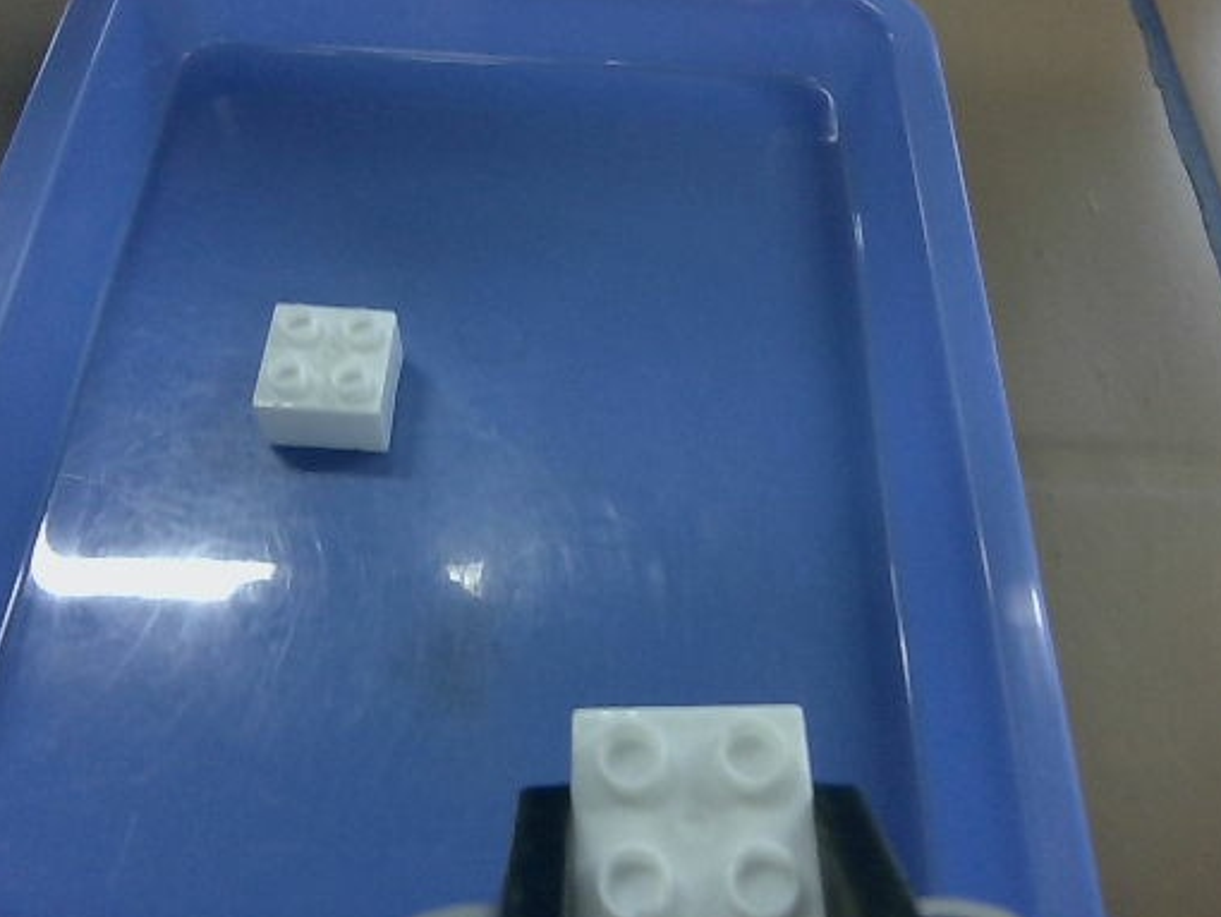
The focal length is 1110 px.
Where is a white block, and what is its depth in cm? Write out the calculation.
Pixel: (695, 872)
Edges: (572, 844), (814, 840)
Size in the image = sqrt((814 - 572)**2 + (844 - 840)**2) = 242 px
Real size ~ 3.1 cm
Distance = focal length * real size / size in the image = 1110 * 3.1 / 242 = 14.2 cm
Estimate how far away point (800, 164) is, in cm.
35.5
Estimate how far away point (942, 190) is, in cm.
31.1
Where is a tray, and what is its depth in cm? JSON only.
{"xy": [207, 700], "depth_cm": 25.6}
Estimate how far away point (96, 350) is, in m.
0.30
